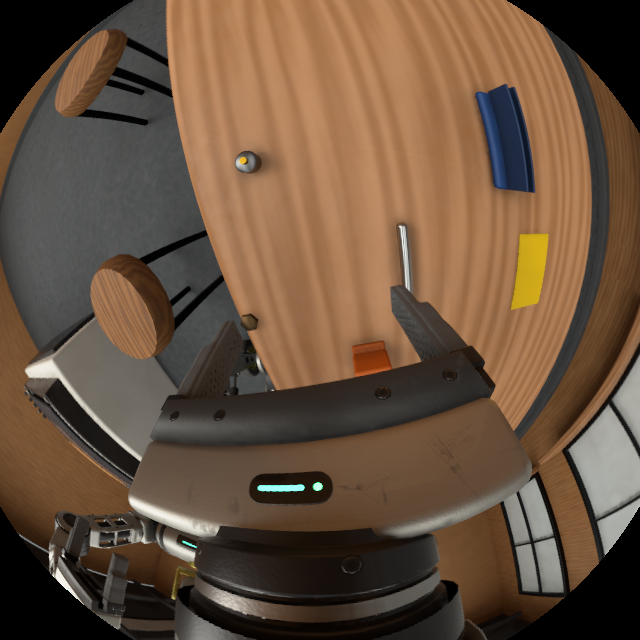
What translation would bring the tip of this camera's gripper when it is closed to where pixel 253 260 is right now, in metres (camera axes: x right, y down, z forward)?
(-0.078, -0.072, 0.112)

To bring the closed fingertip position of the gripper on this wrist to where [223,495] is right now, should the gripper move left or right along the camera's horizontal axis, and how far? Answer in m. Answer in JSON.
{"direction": "left", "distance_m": 0.017}

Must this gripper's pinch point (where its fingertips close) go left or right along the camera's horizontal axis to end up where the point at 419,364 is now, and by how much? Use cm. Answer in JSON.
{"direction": "right", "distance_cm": 3.6}

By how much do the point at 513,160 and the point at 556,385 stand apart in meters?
2.852

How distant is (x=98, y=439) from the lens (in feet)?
2.395

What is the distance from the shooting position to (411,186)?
0.688ft

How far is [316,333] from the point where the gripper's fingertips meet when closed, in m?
0.167

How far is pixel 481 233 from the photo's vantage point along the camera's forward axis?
0.228 meters

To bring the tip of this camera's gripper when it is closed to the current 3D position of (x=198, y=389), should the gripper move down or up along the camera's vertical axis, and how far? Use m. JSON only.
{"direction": "down", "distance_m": 0.037}

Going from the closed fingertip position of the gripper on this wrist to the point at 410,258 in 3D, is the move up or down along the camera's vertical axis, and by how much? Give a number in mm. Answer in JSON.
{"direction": "up", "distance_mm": 70}

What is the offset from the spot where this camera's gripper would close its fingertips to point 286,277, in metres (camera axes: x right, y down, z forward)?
(-0.037, -0.051, 0.123)

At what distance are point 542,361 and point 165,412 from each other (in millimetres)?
671

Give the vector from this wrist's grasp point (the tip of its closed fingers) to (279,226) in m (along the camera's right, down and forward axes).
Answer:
(-0.042, -0.106, 0.090)

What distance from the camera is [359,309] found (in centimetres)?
29.6

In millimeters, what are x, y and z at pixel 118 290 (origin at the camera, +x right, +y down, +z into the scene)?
(-595, -87, 465)

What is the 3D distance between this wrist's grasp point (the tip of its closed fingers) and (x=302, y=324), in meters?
0.160

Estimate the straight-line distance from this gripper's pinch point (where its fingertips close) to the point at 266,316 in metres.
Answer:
0.169

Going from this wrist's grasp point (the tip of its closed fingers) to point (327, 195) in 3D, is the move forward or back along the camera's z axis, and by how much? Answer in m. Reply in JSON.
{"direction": "forward", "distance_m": 0.070}

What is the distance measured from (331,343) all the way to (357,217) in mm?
180

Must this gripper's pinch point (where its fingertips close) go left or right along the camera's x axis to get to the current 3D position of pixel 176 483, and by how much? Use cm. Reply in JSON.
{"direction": "left", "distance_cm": 3.3}
